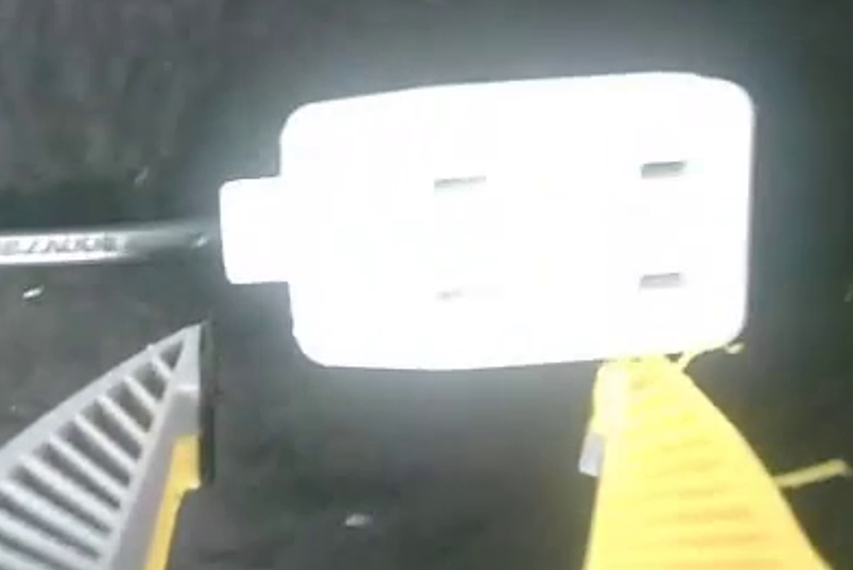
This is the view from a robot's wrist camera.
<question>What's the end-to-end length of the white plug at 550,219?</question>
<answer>around 6.3 centimeters</answer>
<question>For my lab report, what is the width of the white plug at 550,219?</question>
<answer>around 3.4 centimeters</answer>
